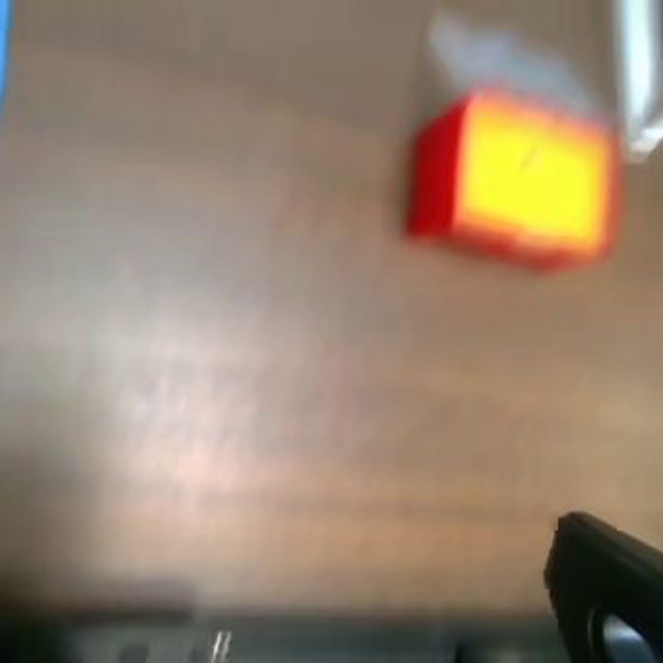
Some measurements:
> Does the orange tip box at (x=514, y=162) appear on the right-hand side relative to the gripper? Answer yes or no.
yes
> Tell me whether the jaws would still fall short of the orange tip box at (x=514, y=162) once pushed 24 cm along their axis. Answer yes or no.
yes
